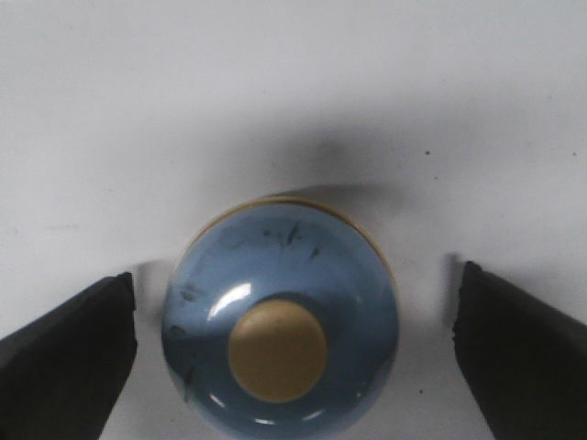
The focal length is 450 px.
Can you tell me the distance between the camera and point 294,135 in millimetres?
135

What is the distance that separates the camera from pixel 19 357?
6.8 cm

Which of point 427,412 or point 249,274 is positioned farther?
point 427,412

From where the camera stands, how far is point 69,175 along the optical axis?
0.135 metres

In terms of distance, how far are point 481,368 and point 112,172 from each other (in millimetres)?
111

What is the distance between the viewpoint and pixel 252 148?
13.5 centimetres

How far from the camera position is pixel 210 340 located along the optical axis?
0.316ft

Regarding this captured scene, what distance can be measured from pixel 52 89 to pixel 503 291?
0.133m

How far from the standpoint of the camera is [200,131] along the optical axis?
13.5cm

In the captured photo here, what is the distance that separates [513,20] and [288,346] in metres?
0.114

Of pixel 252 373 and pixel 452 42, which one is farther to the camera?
pixel 452 42

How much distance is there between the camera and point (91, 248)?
0.134 meters

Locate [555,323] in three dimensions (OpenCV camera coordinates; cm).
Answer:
(4.4, 2.1, 7.6)

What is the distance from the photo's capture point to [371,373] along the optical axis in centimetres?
9.9

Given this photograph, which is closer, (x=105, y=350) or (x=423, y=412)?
(x=105, y=350)

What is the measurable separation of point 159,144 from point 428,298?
92 mm

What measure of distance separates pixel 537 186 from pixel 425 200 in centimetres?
3.3

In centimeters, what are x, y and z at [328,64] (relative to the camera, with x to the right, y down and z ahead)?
(1.0, -4.0, 13.5)

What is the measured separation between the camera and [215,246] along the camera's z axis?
0.103m

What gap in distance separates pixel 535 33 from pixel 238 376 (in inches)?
4.96

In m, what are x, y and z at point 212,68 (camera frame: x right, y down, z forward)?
(-0.025, -0.039, 0.136)
